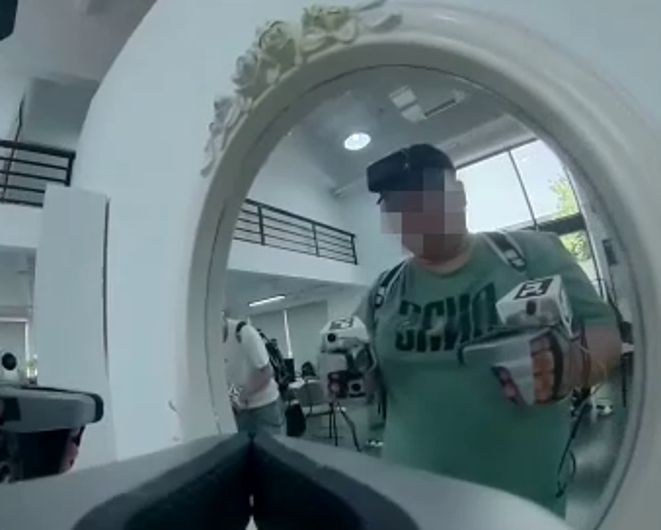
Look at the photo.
Prompt: Less than 8cm between the lens and the point at <16, 361>?
(1) Yes (2) No
Response: (2) No

Prompt: What depth does the camera see the point at <283, 474> at?
(1) 5.0cm (2) 12.2cm (3) 7.8cm
Response: (3) 7.8cm

Prompt: what is distance between the point at <80, 240> and the point at <297, 454>
(1) 390.1cm (2) 214.4cm (3) 117.9cm (4) 709.7cm
Response: (3) 117.9cm

Prompt: i need the depth for the point at <297, 454>
(1) 8.5cm (2) 18.1cm (3) 4.0cm
Response: (1) 8.5cm

Prompt: What is the distance between the point at <371, 75> and the point at <16, 361>, measured point to point?
(1) 25.6cm (2) 44.2cm
Response: (2) 44.2cm

Prompt: Estimate the distance between the camera and the point at <43, 227>.
(1) 38.9cm (2) 20.6cm (3) 10.9cm (4) 73.4cm
Response: (4) 73.4cm

